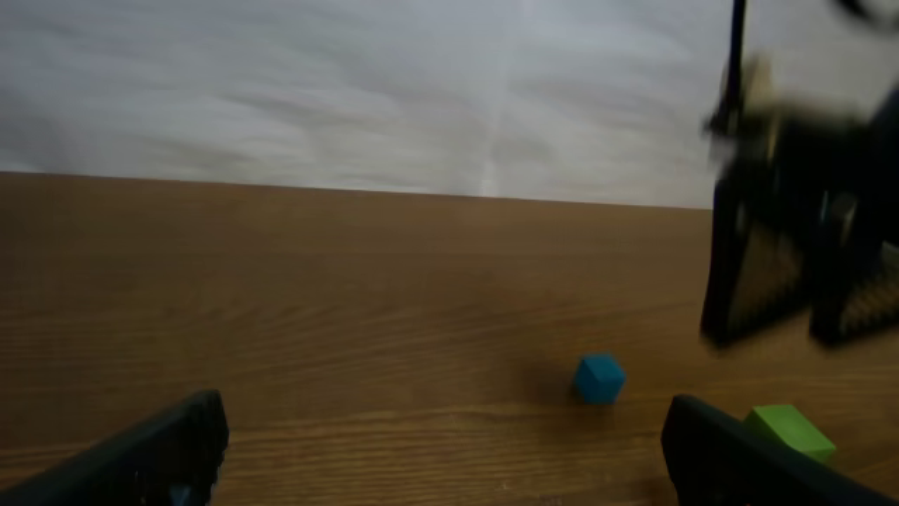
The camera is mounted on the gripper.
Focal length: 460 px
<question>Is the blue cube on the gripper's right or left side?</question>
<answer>right</answer>
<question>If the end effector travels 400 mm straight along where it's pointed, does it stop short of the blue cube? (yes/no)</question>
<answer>No</answer>
